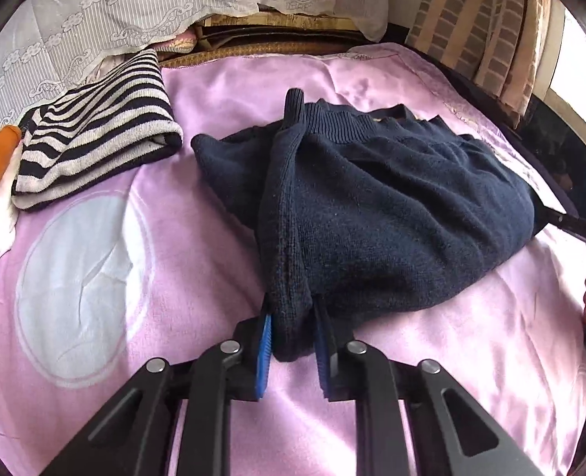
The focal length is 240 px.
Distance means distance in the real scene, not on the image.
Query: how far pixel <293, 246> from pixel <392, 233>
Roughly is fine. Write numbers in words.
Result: fifty-seven millimetres
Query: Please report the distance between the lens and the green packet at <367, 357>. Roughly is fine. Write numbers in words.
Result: no green packet visible
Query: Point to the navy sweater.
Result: <393, 205>
